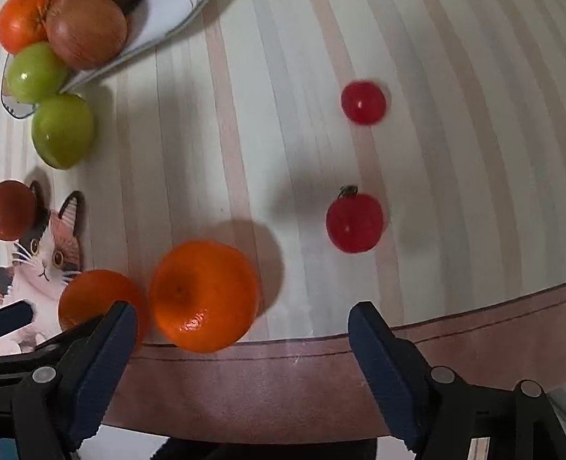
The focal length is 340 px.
<question>In this picture, how far from the camera is the surface at 112,152? No need to be exact.</question>
<answer>234 millimeters.</answer>
<question>depth of the surface at 6,350
No need to be exact.</question>
<answer>268 millimeters.</answer>
<question>Estimate how far the surface at 140,62 lies from the surface at 6,350 in the physical scene. No need to be exact.</question>
<answer>339 millimeters.</answer>
<question>Find the real distance, not the image one, between the surface at 359,193 and the surface at 112,152. No need to be exact.</question>
<answer>185 millimeters.</answer>
<question>Which has the larger depth value, the surface at 140,62 or the surface at 359,193?</question>
<answer>The surface at 140,62.</answer>
<question>What distance separates the surface at 210,186 from the camera? No need to be exact.</question>
<answer>214 millimeters.</answer>
